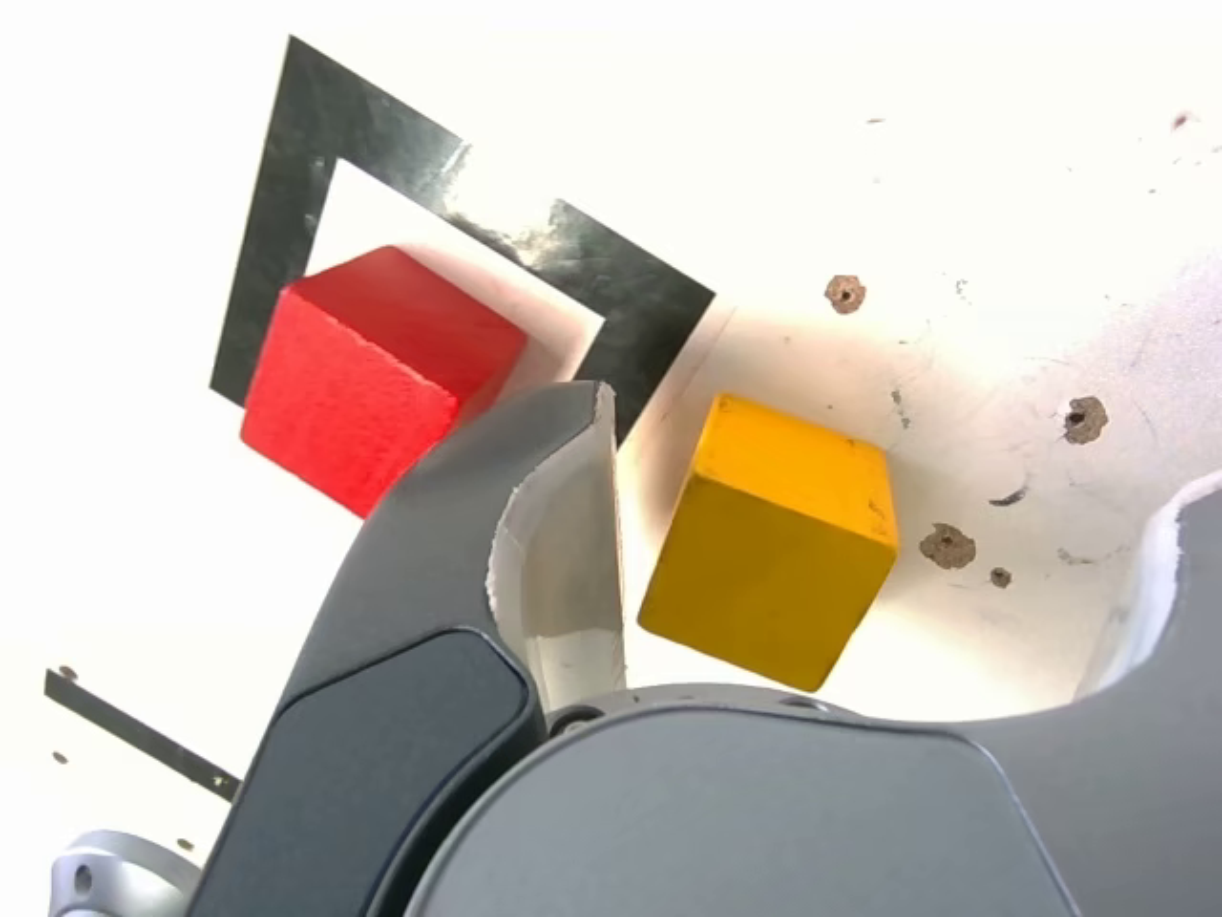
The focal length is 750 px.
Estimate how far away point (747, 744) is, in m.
0.06
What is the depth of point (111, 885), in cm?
33.5
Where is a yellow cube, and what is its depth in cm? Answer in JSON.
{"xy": [783, 543], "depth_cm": 13.6}
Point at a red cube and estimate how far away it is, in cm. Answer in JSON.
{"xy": [379, 358], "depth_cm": 14.1}
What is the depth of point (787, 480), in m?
0.14
